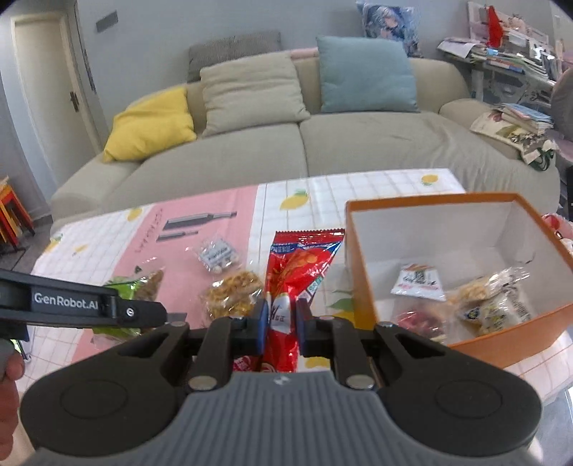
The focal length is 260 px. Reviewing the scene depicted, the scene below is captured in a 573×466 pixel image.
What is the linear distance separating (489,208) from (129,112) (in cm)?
143.3

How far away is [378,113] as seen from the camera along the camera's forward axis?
3.173ft

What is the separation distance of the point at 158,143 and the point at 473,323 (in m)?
1.184

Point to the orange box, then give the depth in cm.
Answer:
(362,272), 25.0 cm

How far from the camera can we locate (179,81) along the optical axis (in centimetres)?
126.6

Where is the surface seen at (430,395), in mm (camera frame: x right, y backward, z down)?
(34, -48, 35)

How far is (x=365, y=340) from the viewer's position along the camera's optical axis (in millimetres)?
84

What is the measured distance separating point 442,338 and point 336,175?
48.8cm

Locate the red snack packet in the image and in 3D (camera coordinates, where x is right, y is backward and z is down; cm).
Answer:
[301,262], at (1.1, -14.6, 1.1)

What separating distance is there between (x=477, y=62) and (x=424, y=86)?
1.232 ft

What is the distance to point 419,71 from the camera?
1.024m

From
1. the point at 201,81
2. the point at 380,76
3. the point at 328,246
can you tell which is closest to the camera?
the point at 328,246

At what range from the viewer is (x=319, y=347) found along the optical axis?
0.290 ft

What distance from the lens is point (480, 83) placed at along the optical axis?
0.994m

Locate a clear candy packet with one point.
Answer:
[217, 256]

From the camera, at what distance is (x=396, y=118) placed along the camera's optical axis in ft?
2.917

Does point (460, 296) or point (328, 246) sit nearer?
point (328, 246)

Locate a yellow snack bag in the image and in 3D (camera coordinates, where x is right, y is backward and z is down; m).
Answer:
(233, 292), at (-0.067, -0.363, 0.069)

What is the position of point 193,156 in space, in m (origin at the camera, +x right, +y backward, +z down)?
(-0.309, -0.876, -0.299)

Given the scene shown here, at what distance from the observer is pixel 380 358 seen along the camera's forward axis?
0.248ft

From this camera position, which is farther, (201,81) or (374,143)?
(201,81)
